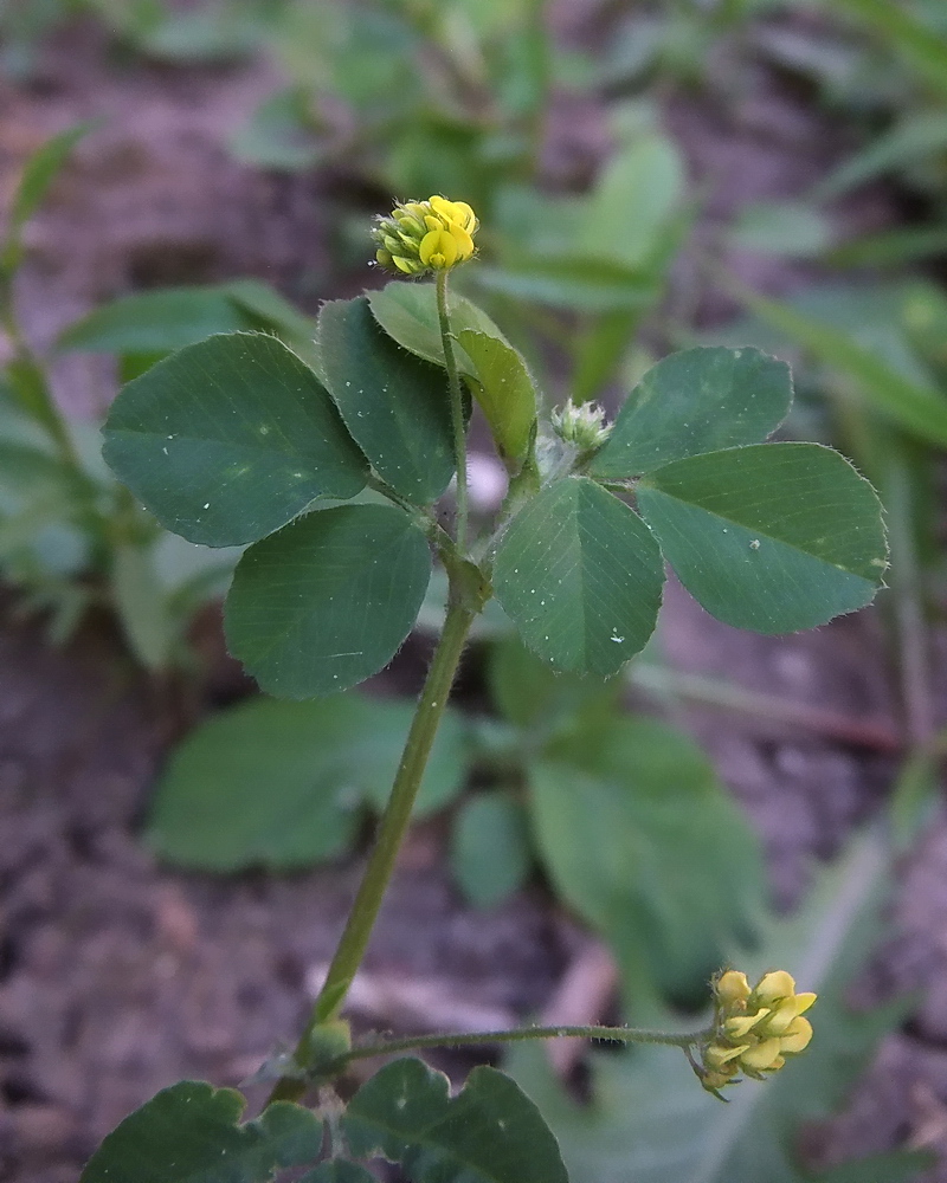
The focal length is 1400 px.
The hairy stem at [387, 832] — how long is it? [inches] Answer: 1 in.
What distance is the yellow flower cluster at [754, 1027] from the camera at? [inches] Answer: 3 in.
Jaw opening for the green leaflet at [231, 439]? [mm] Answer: 11 mm.
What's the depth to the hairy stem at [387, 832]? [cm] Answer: 8 cm.
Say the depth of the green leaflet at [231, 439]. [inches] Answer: 3 in.
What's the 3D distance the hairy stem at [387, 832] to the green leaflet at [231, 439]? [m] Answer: 0.02 m.
